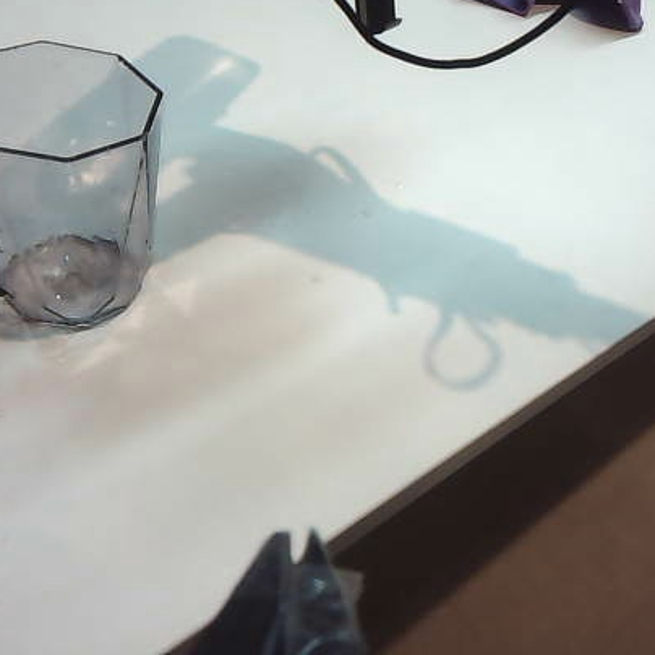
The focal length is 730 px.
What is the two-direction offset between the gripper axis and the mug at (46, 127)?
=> 134mm left / 24mm down.
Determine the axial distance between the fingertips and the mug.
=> 248mm.
